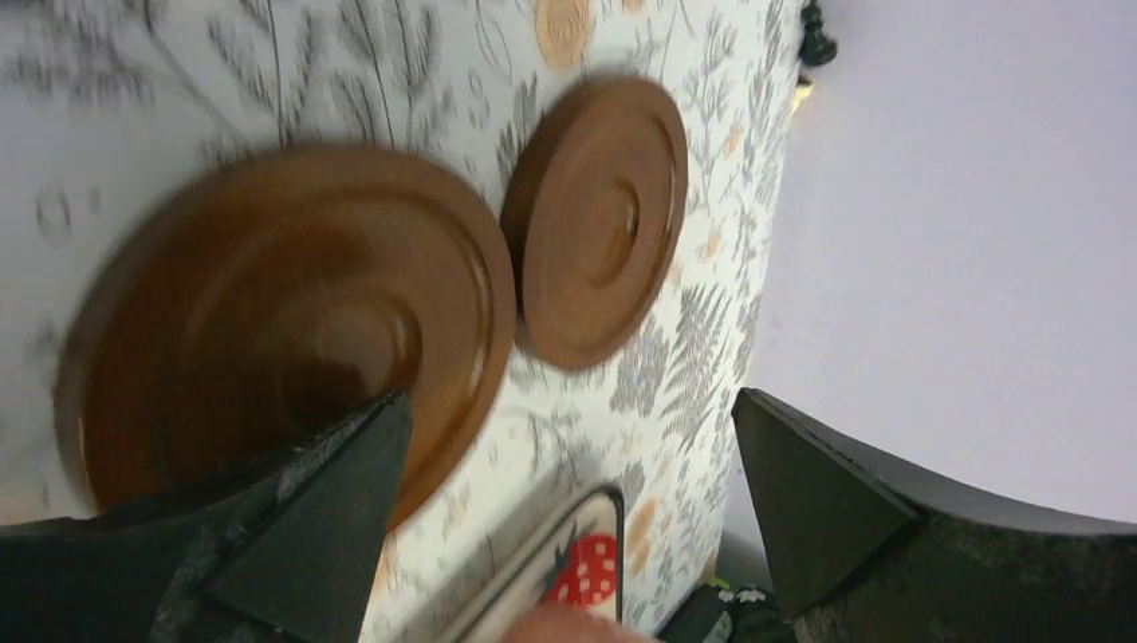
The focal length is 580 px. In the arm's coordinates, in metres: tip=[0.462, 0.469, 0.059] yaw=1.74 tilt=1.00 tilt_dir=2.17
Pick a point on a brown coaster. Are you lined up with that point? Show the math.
Brown coaster: at (598, 188)
Going straight down, the gripper lands at: (464, 353)
Gap right in the picture ≈ 0.070 m
Gap up in the picture ≈ 0.032 m
Picture right, in the arm's axes = (cos(yaw), sin(yaw)) = (cos(1.74), sin(1.74)) = (-0.168, 0.986)
Picture up, in the arm's axes = (-sin(yaw), cos(yaw)) = (-0.986, -0.168)
Move = gap right * picture right + gap up * picture up = 0.070 * (-0.168, 0.986) + 0.032 * (-0.986, -0.168) = (-0.043, 0.064) m
New position = tip + move = (0.462, 0.469) + (-0.043, 0.064) = (0.419, 0.533) m
Distance to move = sqrt((-0.043)^2 + 0.064^2) = 0.077 m
Lined up (within 0.02 m)? 0.077 >= 0.02, so no
